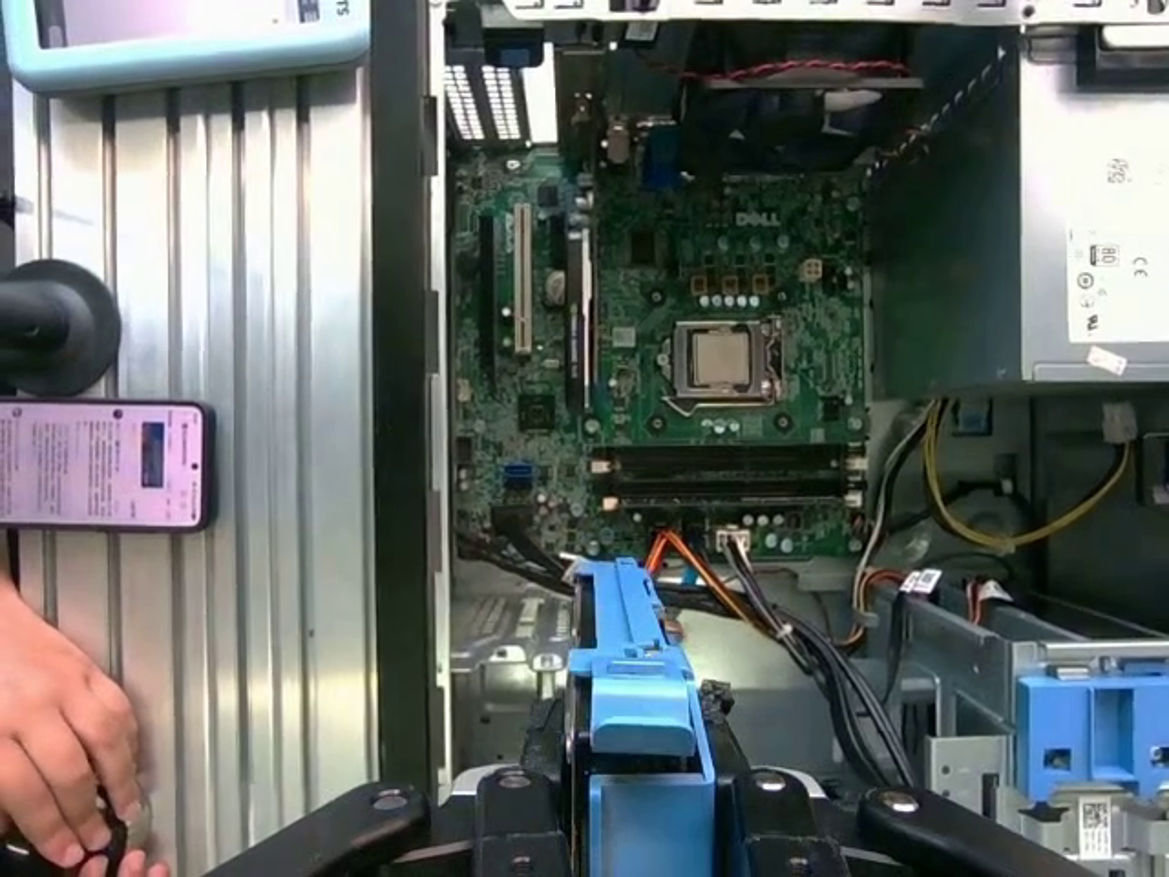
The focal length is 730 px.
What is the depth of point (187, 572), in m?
0.442
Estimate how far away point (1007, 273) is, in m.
0.299
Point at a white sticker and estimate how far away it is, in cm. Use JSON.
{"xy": [1093, 808], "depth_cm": 28.6}
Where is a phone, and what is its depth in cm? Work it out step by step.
Pixel: (86, 464)
Edges: (106, 401), (106, 528)
Apparent size = 528 − 401 = 127 px
Physical size ≈ 7.7 cm
Distance from the camera = focal length × physical size / apparent size = 730 × 7.7 / 127 = 44.3 cm
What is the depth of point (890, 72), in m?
0.288
